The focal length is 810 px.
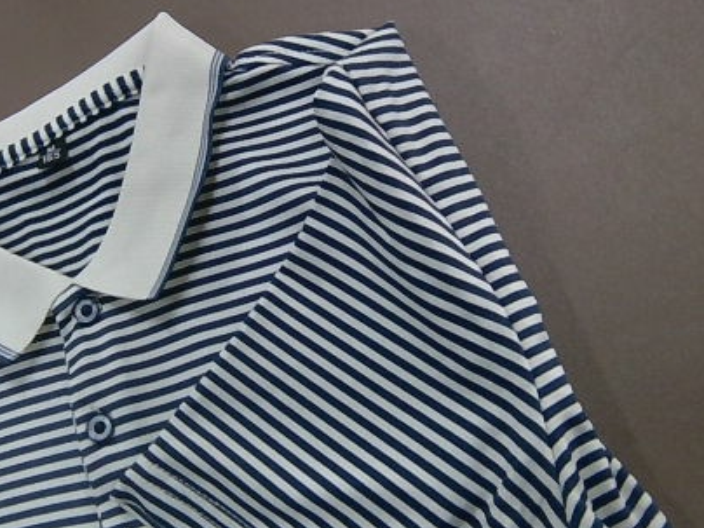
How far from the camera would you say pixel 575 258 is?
287 mm

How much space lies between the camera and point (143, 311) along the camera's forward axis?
1.058 ft

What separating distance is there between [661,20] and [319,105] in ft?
0.413

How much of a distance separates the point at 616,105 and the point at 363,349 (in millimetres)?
125

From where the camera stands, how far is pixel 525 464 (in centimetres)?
26.1

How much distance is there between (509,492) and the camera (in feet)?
0.858

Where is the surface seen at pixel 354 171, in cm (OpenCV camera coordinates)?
(0.1, -3.3, 28.7)

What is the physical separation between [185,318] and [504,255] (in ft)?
0.413

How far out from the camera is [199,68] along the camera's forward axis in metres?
0.332

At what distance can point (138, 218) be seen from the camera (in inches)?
12.94

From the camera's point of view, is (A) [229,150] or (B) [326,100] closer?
(B) [326,100]

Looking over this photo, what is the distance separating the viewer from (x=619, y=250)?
28.3 centimetres

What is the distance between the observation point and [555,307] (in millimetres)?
285

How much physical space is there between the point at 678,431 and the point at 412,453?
0.084 metres

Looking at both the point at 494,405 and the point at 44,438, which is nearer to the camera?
the point at 494,405

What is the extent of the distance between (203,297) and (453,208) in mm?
105

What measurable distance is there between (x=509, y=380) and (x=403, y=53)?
132 millimetres

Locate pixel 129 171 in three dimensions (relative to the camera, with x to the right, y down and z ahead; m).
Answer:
(-0.095, -0.040, 0.337)

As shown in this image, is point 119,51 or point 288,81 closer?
point 288,81

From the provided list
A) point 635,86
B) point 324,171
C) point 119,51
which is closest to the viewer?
point 635,86

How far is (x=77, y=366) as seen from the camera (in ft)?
1.042

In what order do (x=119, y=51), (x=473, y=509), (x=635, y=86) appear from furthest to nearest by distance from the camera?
(x=119, y=51)
(x=635, y=86)
(x=473, y=509)

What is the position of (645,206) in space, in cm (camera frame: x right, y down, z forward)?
(9.9, -2.0, 28.4)
